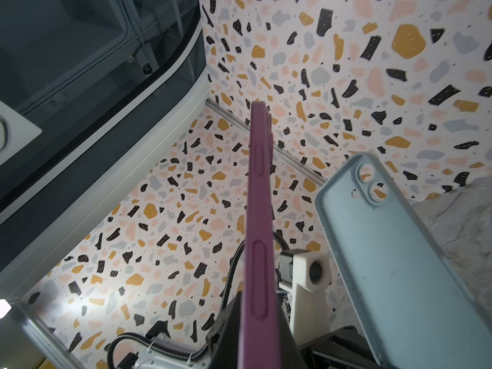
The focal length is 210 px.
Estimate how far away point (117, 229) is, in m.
0.862
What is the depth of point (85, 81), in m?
1.992
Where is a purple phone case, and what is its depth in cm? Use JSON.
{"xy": [259, 350], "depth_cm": 5.4}
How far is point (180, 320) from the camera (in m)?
0.751
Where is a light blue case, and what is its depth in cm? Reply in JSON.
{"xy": [427, 326], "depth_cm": 13.2}
